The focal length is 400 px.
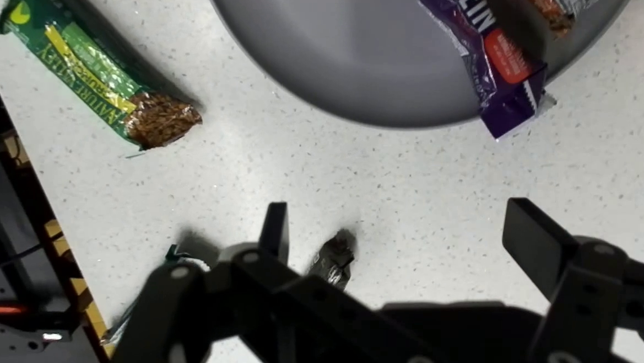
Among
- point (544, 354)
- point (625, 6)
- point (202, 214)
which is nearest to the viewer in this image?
point (544, 354)

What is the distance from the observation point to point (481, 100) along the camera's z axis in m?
0.247

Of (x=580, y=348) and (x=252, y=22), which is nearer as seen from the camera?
(x=580, y=348)

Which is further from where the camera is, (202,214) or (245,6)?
(202,214)

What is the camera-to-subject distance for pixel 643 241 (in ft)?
0.998

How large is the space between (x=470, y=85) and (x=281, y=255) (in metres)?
0.189

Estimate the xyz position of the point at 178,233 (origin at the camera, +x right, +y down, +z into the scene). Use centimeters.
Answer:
(-11.1, 4.0, 31.2)

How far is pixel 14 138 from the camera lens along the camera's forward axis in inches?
15.41

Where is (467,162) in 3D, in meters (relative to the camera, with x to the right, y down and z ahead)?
(0.102, -0.013, 0.283)

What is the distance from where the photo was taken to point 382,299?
330 mm

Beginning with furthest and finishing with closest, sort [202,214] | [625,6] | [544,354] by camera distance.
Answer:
[202,214] → [625,6] → [544,354]

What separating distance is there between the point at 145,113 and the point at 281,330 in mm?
205

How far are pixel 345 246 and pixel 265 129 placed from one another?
0.104 metres

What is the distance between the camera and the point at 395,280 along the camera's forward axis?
1.058 feet

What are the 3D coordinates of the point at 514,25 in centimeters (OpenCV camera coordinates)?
(11.7, -9.5, 24.6)

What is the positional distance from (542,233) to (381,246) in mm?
182

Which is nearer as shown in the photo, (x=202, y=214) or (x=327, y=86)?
(x=327, y=86)

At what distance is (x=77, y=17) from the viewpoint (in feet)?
0.793

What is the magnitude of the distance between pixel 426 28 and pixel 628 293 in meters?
0.188

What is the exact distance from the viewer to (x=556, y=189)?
29.0cm

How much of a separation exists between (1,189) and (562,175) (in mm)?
504

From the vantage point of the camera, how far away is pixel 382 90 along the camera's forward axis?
0.263 metres

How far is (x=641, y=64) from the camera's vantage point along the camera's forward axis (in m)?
0.256
